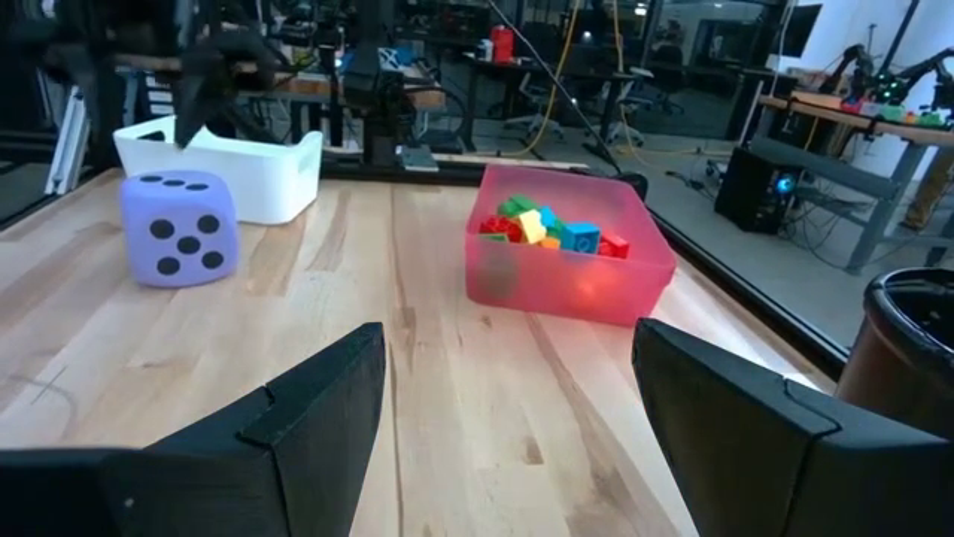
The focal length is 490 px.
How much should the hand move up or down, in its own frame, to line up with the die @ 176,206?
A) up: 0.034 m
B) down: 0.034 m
B
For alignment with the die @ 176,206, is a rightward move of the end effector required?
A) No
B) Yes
A
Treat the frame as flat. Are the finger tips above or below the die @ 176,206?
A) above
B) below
B
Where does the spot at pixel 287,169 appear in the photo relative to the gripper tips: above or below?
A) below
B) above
B
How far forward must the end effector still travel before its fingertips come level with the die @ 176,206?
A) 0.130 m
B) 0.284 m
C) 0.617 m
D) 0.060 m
B
